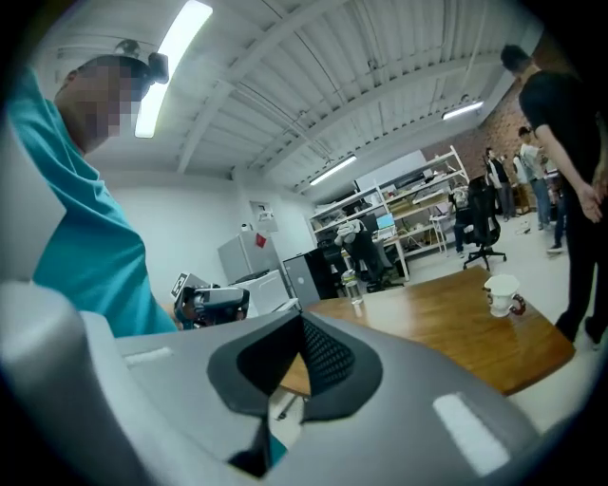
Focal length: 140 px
Relative to the camera, point (335, 331) sits at a depth of 0.07 metres.
Out of point (299, 106) and point (237, 359), the one further from the camera is point (299, 106).
The segment joining point (335, 331) and point (302, 320) has a length of 0.03 metres.
From the viewpoint of this photo, point (335, 327) is 0.08 metres away.
The depth of point (302, 320) is 0.10 metres.
From the viewpoint of this photo, point (232, 355) is 0.05 metres away.
The camera sees point (256, 330) at a depth of 0.07 metres.
Straight-line distance, point (335, 327) to point (232, 355): 0.06 metres.
